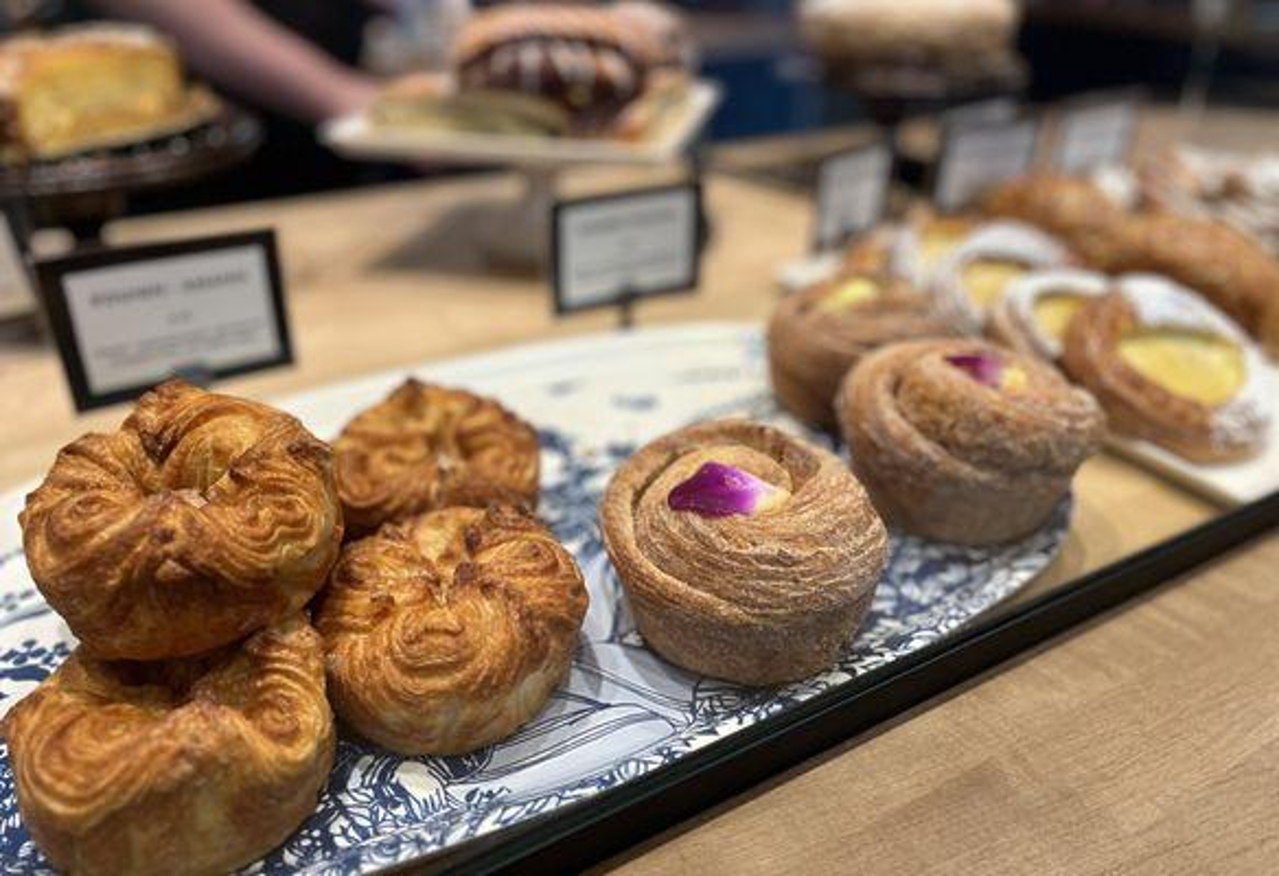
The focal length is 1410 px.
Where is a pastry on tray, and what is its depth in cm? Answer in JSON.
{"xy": [182, 526], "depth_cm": 42.3}
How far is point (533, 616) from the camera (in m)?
0.464
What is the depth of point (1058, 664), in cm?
53.3
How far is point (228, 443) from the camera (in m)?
0.459
